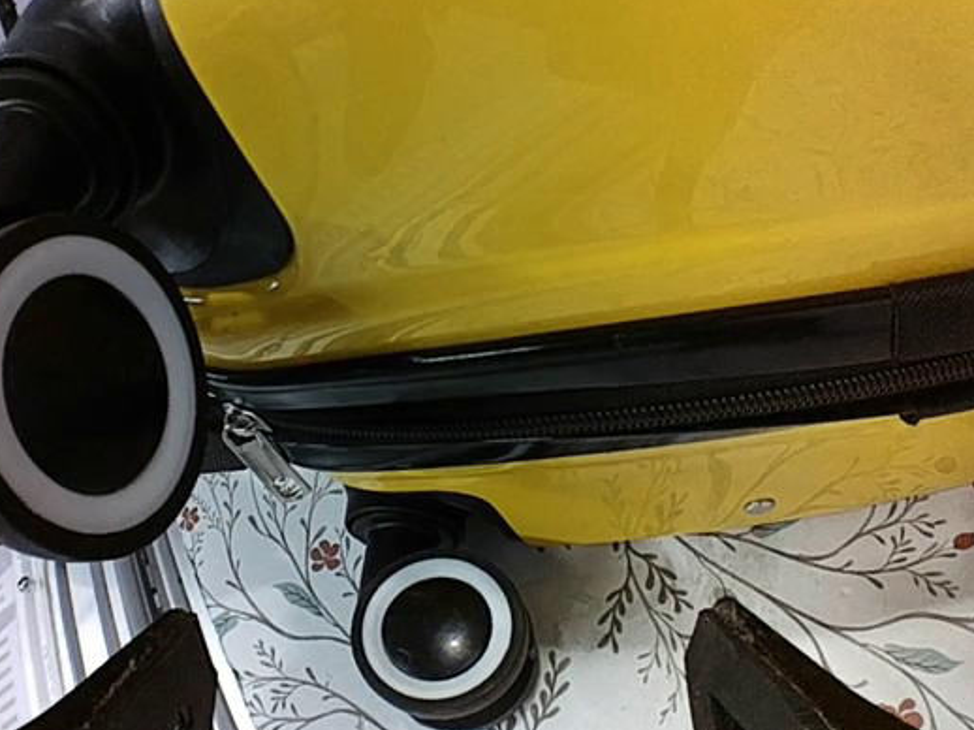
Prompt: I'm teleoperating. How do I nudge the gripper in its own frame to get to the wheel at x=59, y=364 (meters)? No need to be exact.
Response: Left 0.06 meters; up 0.05 meters; forward 0.01 meters

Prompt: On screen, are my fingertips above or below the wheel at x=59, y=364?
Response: Below

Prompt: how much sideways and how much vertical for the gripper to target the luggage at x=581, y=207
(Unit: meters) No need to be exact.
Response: Right 0.02 meters; up 0.06 meters

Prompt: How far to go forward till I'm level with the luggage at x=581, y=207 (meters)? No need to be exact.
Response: 0.03 meters

